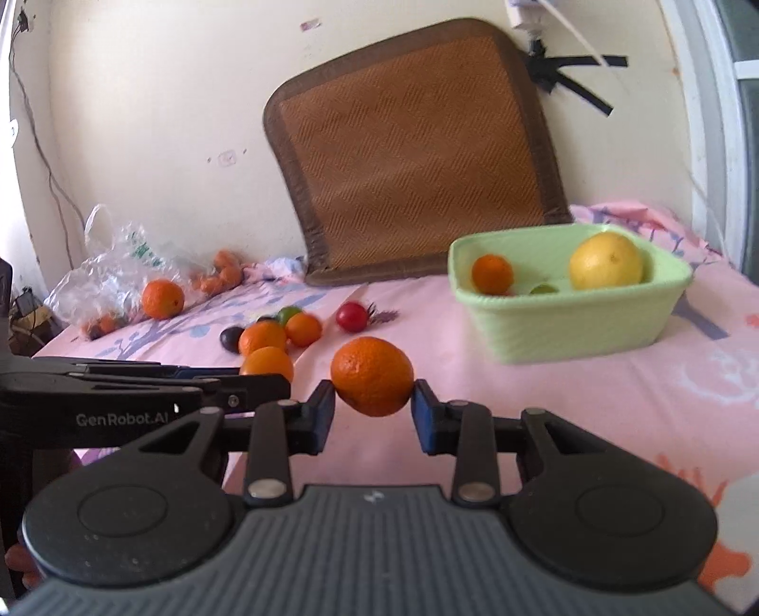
The distance between the lens and the larger orange at (373, 376) is 13 cm.
The distance from the camera to the green basket at (569, 326) comes out to 18 cm.
Side to side, the width of the larger orange at (373, 376) is about 3 cm.
